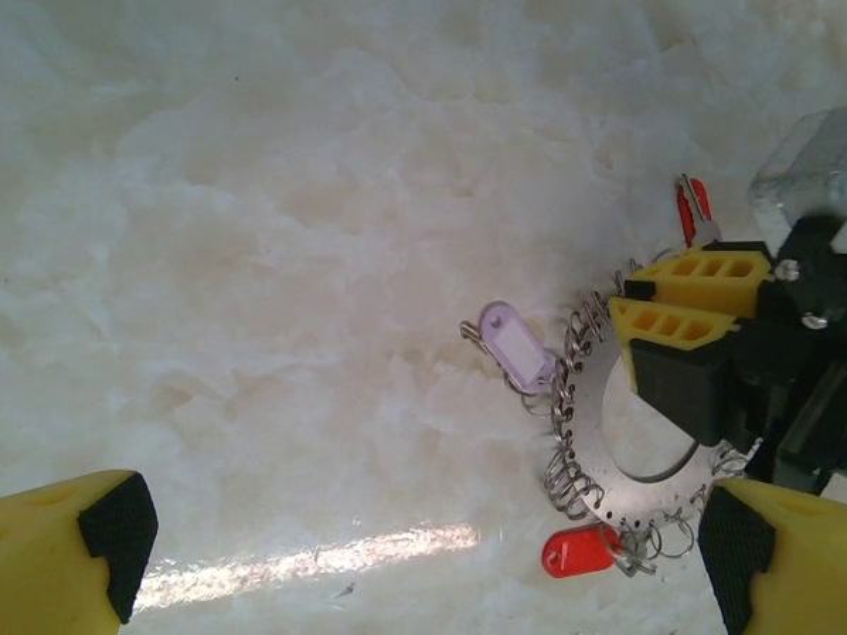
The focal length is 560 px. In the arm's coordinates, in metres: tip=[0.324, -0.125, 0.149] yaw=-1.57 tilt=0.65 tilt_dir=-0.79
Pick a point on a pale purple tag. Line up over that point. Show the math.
Pale purple tag: pixel (513, 345)
Where the gripper would land: (256, 383)
Offset right in the picture ~ 0.117 m
Offset up in the picture ~ 0.011 m
Picture right, in the arm's axes = (cos(yaw), sin(yaw)) = (cos(-1.57), sin(-1.57)) = (0.001, -1.000)
Picture up, in the arm's axes = (-sin(yaw), cos(yaw)) = (1.000, 0.001)
Move = offset right * picture right + offset up * picture up = 0.117 * (0.001, -1.000) + 0.011 * (1.000, 0.001) = (0.011, -0.117) m
Goal = tip + move = (0.324, -0.125) + (0.011, -0.117) = (0.335, -0.242) m
Length of the move = sqrt(0.011**2 + (-0.117)**2) = 0.118 m
Lined up to begin with (within 0.02 m)? 0.118 >= 0.02, so no
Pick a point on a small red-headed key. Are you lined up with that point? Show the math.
Small red-headed key: pixel (574, 550)
Where the gripper would land: (256, 383)
Offset right in the picture ~ 0.158 m
Offset up in the picture ~ -0.095 m
Picture right, in the arm's axes = (cos(yaw), sin(yaw)) = (cos(-1.57), sin(-1.57)) = (0.001, -1.000)
Picture up, in the arm's axes = (-sin(yaw), cos(yaw)) = (1.000, 0.001)
Move = offset right * picture right + offset up * picture up = 0.158 * (0.001, -1.000) + (-0.095) * (1.000, 0.001) = (-0.095, -0.158) m
Goal = tip + move = (0.324, -0.125) + (-0.095, -0.158) = (0.229, -0.283) m
Length of the move = sqrt((-0.095)**2 + (-0.158)**2) = 0.184 m
Lined up (within 0.02 m)? 0.184 >= 0.02, so no
